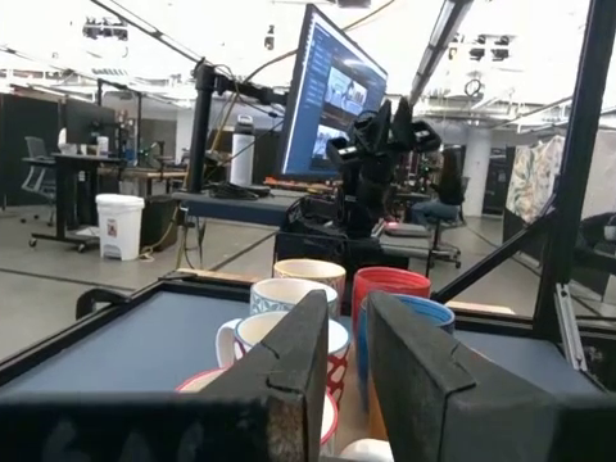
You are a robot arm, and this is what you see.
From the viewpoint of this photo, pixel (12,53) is 4.72 m away.
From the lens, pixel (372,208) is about 0.73 m away.
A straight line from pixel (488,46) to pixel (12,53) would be 5.30 m long.
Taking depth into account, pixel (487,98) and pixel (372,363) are 5.08 m apart.
